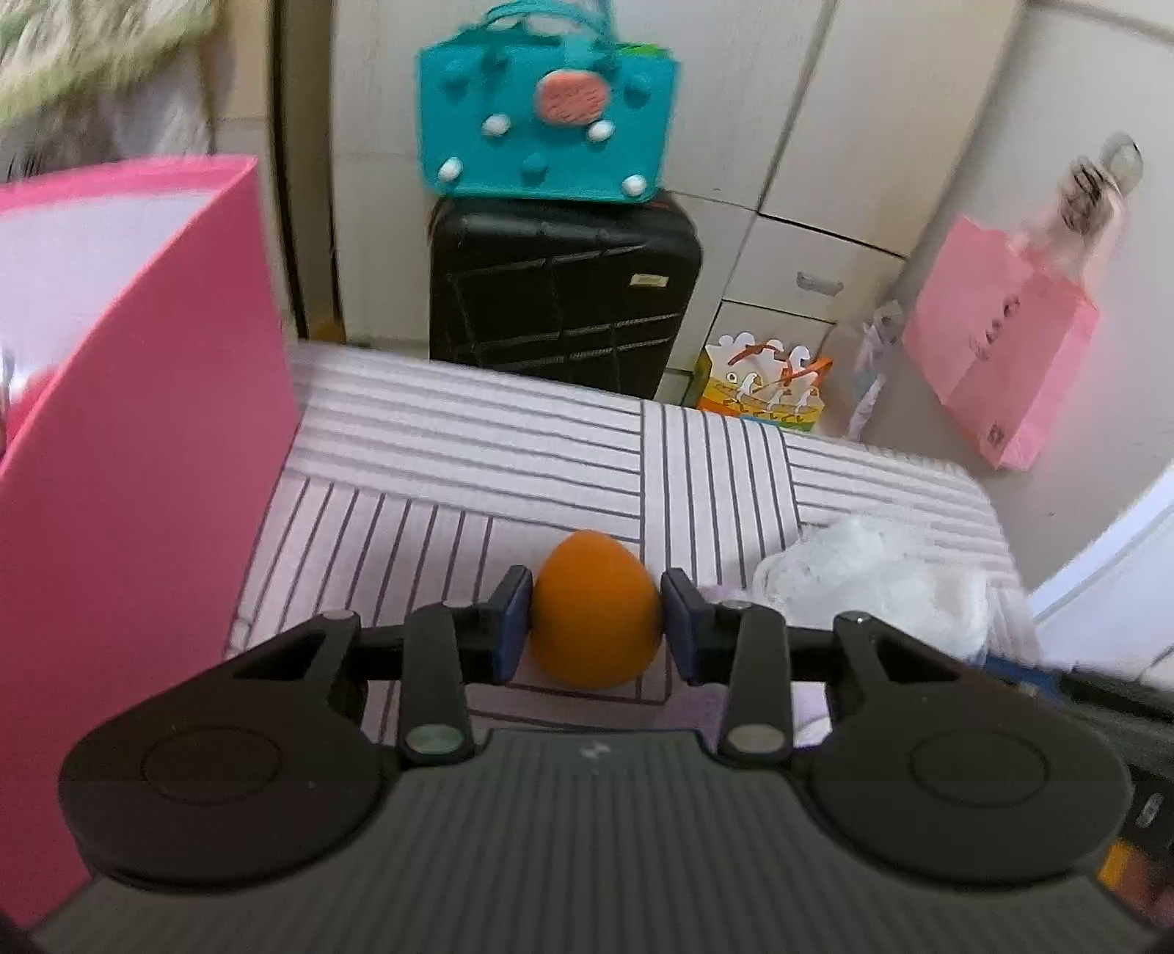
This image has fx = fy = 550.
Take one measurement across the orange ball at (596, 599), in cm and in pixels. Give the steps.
True span ~ 4.3 cm
Endpoints: (593, 689), (599, 532)
Apparent span = sqrt((599 - 593)**2 + (689 - 532)**2) = 157 px
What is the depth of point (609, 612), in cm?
13.4
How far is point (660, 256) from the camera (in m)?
0.662
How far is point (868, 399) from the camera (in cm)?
93.8
